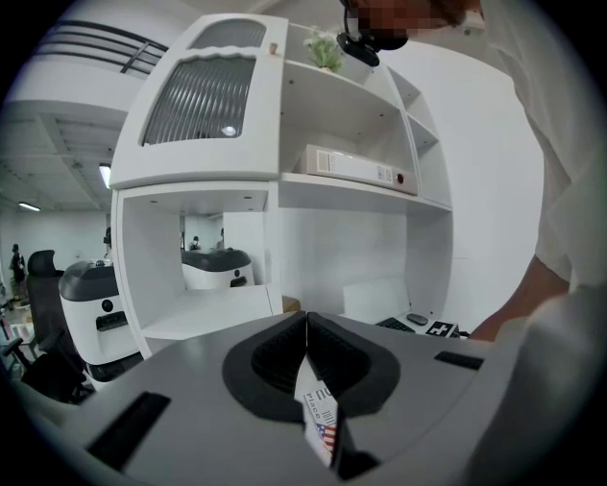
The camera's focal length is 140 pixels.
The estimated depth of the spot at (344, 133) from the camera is 19 inches.
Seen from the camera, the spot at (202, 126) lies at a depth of 7 inches.
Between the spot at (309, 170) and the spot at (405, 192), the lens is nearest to the spot at (309, 170).
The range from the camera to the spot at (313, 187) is 10 inches.
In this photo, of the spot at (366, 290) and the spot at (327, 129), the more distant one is the spot at (366, 290).
